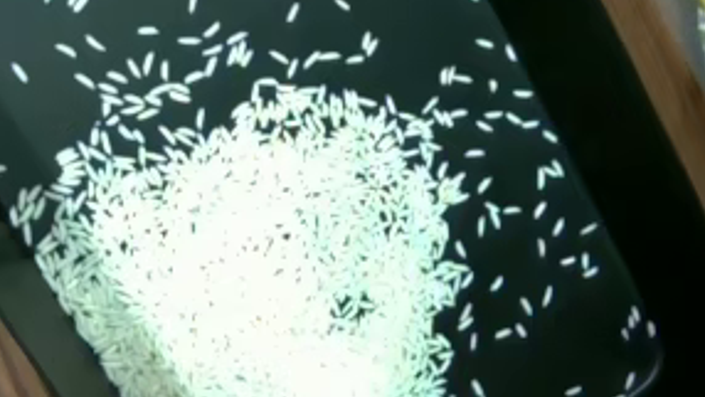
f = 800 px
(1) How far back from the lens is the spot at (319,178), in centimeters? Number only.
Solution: 25.2
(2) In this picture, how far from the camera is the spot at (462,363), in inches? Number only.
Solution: 10.7
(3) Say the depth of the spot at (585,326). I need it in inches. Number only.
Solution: 11.3
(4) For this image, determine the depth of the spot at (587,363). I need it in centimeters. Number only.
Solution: 28.9
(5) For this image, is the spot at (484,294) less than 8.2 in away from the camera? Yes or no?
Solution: No.
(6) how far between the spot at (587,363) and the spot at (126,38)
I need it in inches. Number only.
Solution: 7.5
